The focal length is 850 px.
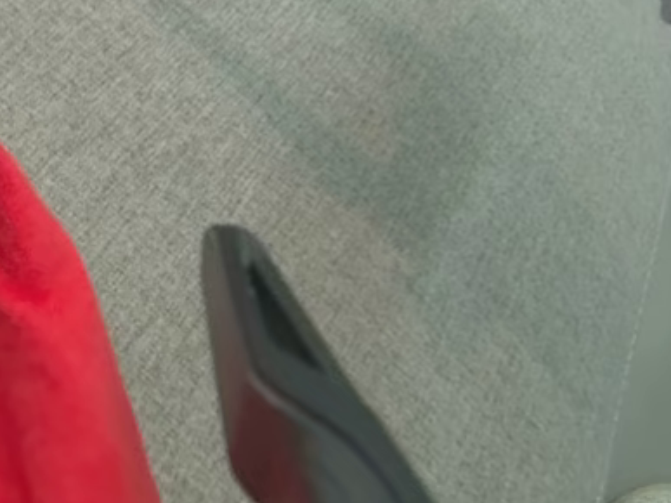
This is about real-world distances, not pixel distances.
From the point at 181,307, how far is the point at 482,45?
0.171 meters

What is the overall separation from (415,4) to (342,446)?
0.241m

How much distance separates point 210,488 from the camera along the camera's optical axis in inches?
6.77

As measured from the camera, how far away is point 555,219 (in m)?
0.295

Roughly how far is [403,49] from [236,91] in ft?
0.245

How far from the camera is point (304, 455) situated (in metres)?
0.080

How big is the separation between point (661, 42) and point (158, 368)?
0.293 meters

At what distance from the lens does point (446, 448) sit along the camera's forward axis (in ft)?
0.728

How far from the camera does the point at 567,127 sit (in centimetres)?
32.1

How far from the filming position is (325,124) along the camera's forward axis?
24.2cm

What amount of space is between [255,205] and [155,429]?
66mm

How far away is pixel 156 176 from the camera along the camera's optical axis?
196mm

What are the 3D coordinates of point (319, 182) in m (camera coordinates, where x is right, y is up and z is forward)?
(-0.004, 0.018, 0.230)

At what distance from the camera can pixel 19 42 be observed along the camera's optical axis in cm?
18.9

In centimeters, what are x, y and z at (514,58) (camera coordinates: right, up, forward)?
(5.8, 6.7, 31.9)

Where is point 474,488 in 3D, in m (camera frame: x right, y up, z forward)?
(0.031, -0.056, 0.225)

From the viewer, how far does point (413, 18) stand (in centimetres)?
29.3
